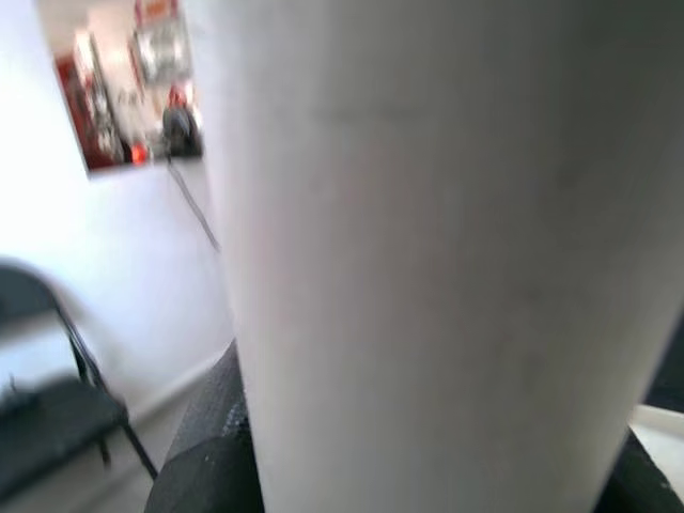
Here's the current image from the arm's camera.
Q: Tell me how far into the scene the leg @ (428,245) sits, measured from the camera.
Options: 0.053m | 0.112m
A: 0.053m
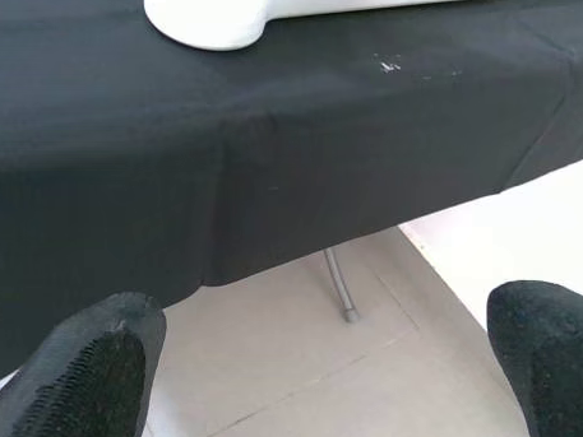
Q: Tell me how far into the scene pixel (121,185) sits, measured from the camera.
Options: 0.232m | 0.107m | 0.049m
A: 0.232m
